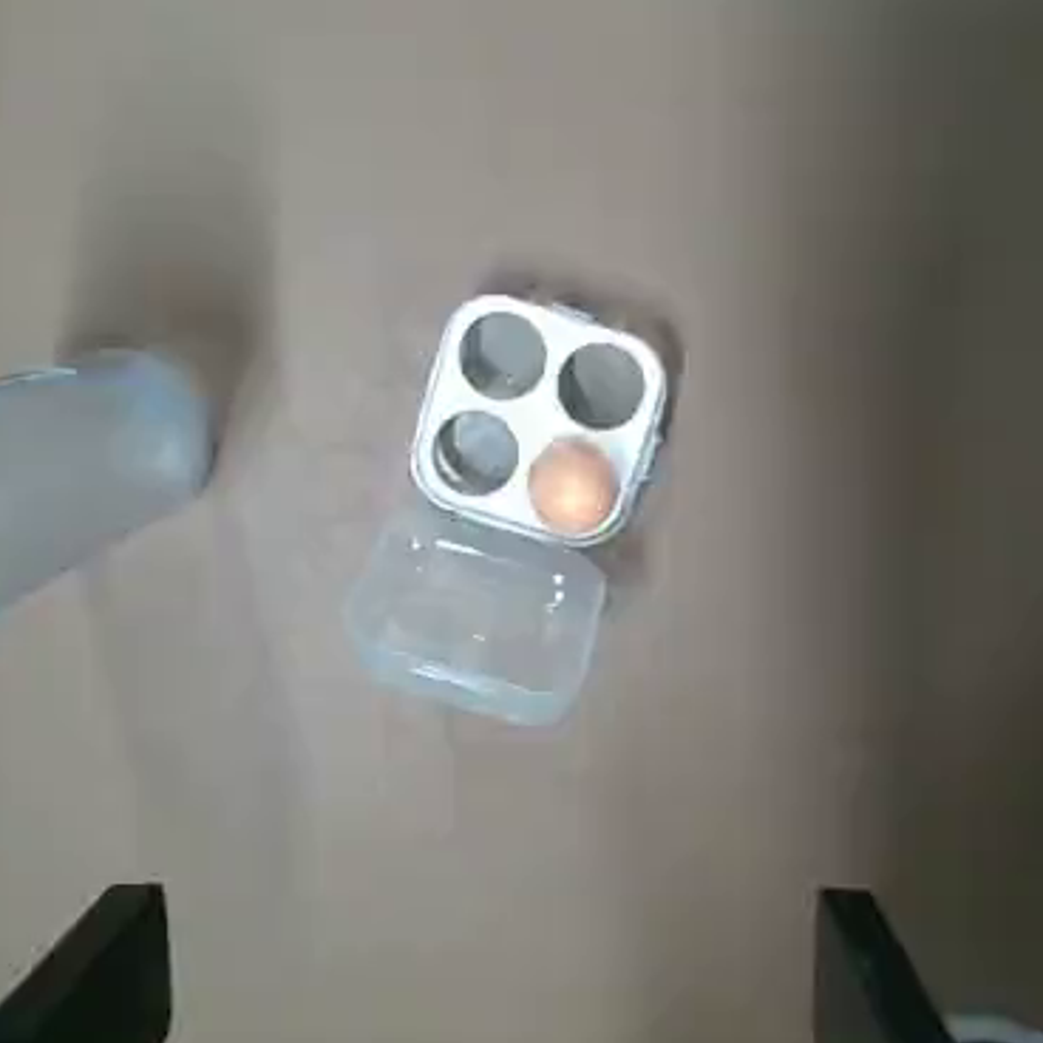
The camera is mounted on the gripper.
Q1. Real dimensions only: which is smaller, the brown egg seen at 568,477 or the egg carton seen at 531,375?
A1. The brown egg

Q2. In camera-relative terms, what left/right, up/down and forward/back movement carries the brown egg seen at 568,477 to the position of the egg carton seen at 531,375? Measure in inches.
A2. 0.7 in left; 1.9 in up; 0.9 in forward

